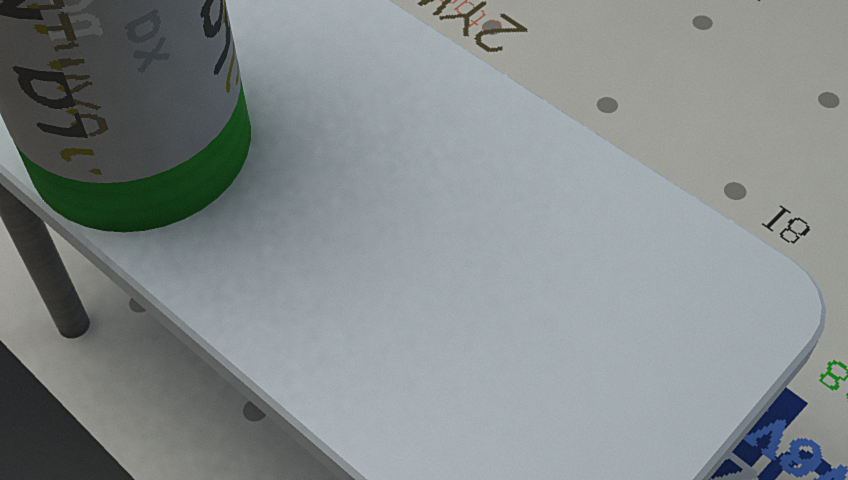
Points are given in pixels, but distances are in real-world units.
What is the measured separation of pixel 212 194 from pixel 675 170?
0.17 meters

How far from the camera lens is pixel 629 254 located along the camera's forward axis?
0.22 meters

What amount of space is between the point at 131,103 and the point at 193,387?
0.13 m

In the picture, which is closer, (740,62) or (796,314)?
(796,314)

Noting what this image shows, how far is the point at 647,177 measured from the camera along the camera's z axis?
234mm

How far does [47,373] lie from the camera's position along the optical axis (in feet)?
1.06

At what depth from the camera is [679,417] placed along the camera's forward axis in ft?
0.68

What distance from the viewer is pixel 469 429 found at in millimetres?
205

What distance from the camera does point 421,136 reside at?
241mm

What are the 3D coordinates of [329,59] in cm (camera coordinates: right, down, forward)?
(-1.9, -3.6, 25.2)

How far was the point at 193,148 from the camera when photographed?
21.8 cm

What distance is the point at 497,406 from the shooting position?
207 millimetres

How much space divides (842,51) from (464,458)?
0.775ft

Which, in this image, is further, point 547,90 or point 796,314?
point 547,90

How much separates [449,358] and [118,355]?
142 mm

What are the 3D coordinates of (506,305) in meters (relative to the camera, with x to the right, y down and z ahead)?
(0.014, 0.011, 0.219)

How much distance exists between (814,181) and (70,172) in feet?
0.72

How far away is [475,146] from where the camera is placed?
9.41 inches

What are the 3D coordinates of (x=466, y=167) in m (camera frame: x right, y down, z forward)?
(0.008, -0.014, 0.236)

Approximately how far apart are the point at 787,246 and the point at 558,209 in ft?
0.44
